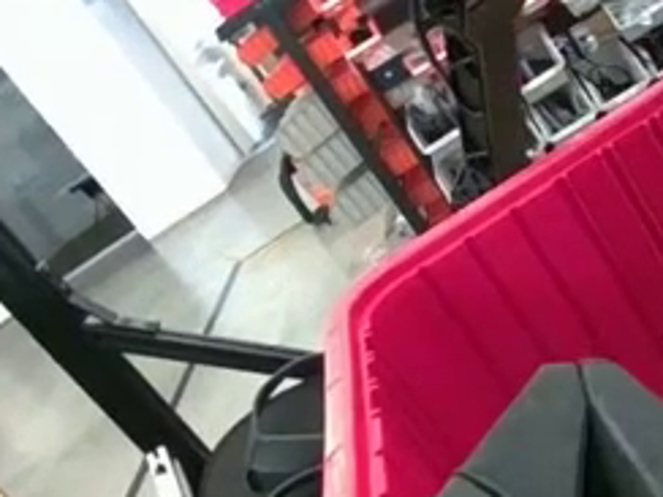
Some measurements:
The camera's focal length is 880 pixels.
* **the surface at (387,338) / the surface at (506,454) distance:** 41 cm
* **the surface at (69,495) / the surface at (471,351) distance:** 331 cm
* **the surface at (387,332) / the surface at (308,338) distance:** 282 cm
